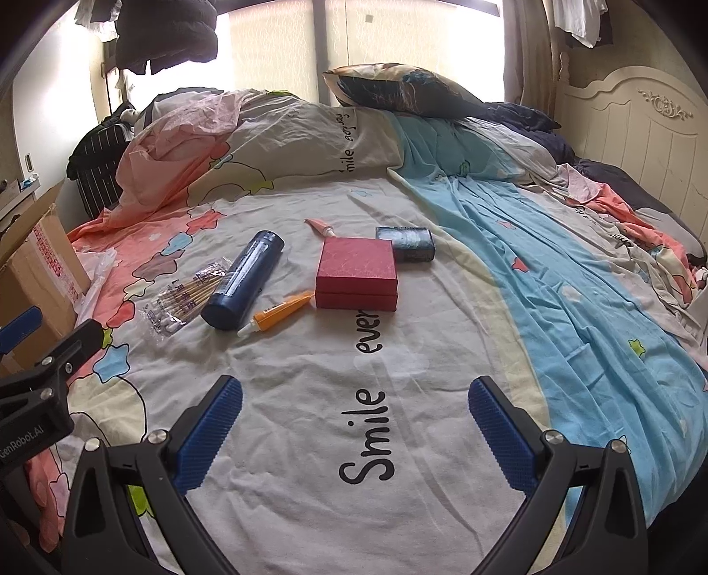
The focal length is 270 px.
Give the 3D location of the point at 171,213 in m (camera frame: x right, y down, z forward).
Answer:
(-0.383, -0.186, 0.455)

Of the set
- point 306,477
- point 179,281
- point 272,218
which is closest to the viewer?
point 306,477

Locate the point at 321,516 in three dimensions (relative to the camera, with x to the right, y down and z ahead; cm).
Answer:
(-1.9, 12.5, 12.2)

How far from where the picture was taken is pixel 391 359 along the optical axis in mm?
202

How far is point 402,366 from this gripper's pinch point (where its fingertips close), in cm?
7.7

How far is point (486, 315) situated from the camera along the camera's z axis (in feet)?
0.74

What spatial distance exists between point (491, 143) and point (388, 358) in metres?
0.60

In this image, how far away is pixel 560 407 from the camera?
15.1cm

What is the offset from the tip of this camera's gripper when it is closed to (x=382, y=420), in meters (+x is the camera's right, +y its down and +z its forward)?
(0.018, 0.042, 0.039)

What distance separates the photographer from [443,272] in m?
0.28

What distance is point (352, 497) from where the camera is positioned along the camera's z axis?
0.432 feet

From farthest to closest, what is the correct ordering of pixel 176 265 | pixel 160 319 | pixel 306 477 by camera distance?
pixel 176 265 > pixel 160 319 > pixel 306 477

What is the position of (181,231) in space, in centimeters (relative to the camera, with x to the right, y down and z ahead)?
(-29.8, -12.2, 39.0)

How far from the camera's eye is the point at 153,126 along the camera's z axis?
40.4cm

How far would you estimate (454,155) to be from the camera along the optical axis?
0.51 metres

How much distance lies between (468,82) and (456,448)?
160.9cm

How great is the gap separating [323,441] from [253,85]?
1504 mm

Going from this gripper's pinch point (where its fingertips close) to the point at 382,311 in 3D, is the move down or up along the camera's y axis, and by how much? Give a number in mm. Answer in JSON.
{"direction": "up", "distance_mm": 28}

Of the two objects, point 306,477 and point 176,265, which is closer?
point 306,477

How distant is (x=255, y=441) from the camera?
15.7cm

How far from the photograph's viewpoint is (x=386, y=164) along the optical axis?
501mm

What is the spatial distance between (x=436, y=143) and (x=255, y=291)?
0.51 m

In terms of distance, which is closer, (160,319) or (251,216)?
(160,319)

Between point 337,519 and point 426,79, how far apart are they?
29.90 inches

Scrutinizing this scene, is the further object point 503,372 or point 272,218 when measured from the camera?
point 272,218

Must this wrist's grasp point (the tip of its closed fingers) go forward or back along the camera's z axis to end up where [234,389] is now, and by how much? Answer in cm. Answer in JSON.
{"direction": "back", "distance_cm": 2.5}

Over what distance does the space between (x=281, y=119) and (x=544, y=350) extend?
23.45 inches
